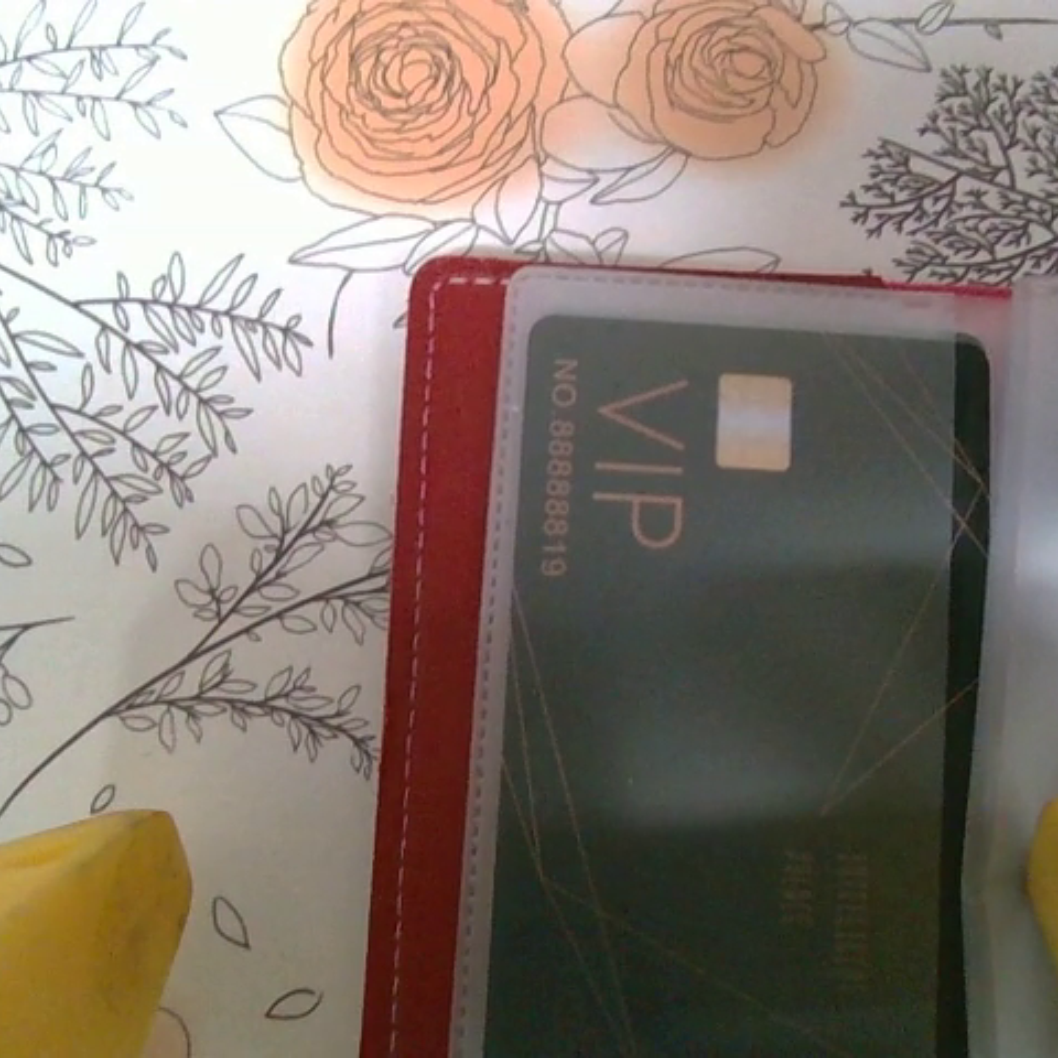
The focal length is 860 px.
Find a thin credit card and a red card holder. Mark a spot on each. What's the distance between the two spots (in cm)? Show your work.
Thin credit card: at (748, 560), depth: about 9.8 cm
Red card holder: at (459, 292), depth: about 10.4 cm
Difference across the image: about 4.7 cm
Depth difference = 10.4 - 9.8 = 0.6 cm
Distance = sqrt(difference across the image^2 + depth difference^2) = sqrt(4.7^2 + 0.6^2) = 4.7 cm
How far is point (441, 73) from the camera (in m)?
0.118
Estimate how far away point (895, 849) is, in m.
0.096
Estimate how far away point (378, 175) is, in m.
0.116
